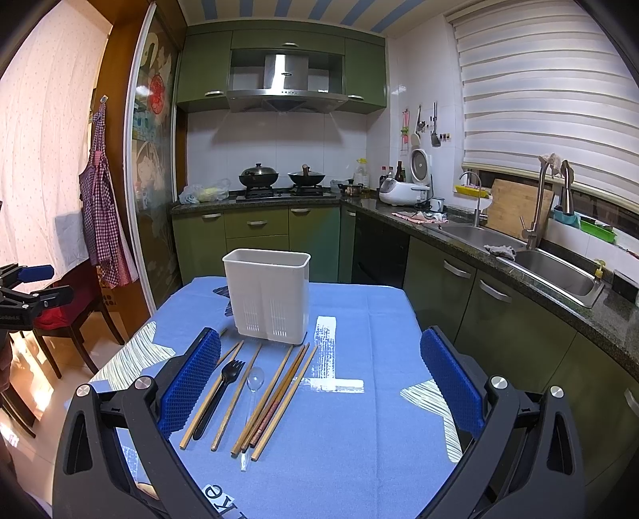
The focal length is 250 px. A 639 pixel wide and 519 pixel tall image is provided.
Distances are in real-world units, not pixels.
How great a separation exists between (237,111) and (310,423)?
7.661 ft

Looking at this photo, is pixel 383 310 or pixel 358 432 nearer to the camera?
pixel 358 432

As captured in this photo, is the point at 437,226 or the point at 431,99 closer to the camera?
the point at 437,226

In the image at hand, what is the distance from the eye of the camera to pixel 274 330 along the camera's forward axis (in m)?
0.432

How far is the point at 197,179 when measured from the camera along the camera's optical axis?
77.48 inches

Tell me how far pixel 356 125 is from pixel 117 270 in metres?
2.359

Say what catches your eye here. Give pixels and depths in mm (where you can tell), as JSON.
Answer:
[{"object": "blue tablecloth", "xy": [360, 439], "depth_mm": 253}, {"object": "clear spoon", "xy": [252, 403]}]

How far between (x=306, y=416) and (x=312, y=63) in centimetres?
252.8

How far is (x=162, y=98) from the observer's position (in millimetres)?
1156

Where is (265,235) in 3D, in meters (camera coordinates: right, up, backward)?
(-0.385, 0.205, -1.792)

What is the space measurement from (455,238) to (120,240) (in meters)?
1.589

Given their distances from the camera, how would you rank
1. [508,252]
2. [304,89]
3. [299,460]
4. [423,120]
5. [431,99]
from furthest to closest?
[304,89] > [423,120] > [431,99] > [508,252] > [299,460]

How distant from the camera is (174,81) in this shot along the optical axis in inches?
50.21

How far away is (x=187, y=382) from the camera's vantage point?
7.5 cm

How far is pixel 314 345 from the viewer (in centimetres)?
43.9

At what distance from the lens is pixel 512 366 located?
1.676 ft

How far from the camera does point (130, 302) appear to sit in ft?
3.723

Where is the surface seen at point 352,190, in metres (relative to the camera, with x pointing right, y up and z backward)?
(0.292, 0.613, -1.999)
